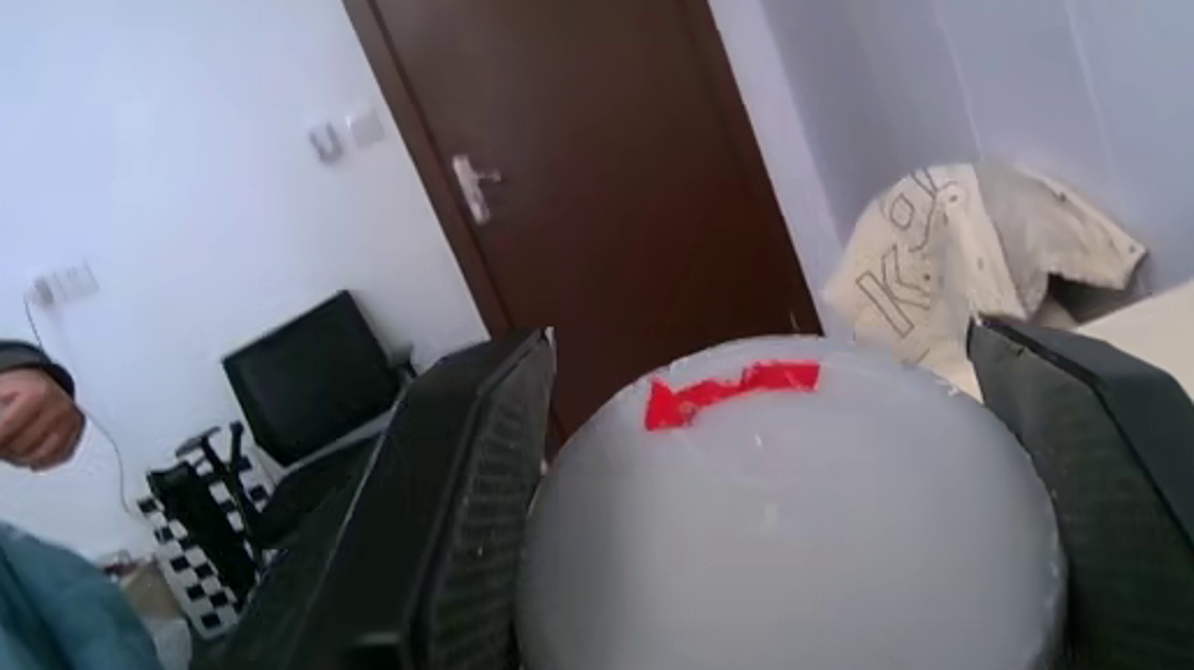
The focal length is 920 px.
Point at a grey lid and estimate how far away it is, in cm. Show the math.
Position in the image: (791, 603)
Opposite edges: (523, 585), (1063, 598)
Span in the image = sqrt((1063 - 523)^2 + (598 - 585)^2) = 540 px
Actual span ≈ 4.4 cm
Depth = focal length * actual span / span in the image = 920 * 4.4 / 540 = 7.5 cm
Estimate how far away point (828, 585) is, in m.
0.072
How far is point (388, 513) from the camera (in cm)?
6.4
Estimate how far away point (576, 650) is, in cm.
7.3
